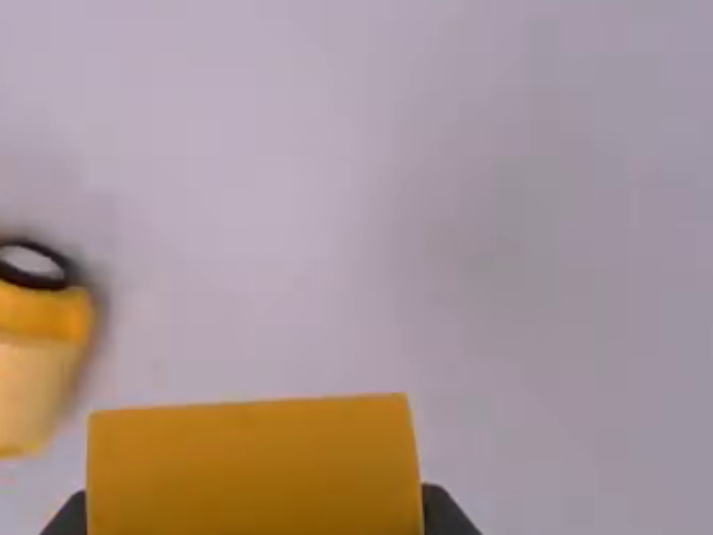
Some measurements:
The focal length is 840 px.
Input: What's the camera's distance to the spot at [128, 332]?
Output: 0.246 metres, roughly.
Input: How far away from the viewer does the yellow block at [255, 533] sit?
Output: Roughly 0.077 metres.
Input: Which one is deeper in the image, the spot at [404, 427] or the spot at [54, 291]?
Output: That's the spot at [54, 291].
Input: Please tell me the depth of the spot at [43, 143] as seen from the camera.
Output: Its depth is about 0.236 metres.
Input: How far does the camera sit from the spot at [574, 332]?
Output: I'd estimate 0.227 metres.
Input: How far does the spot at [620, 253] lie from the point of view of this shot?
Output: Estimated at 0.221 metres.
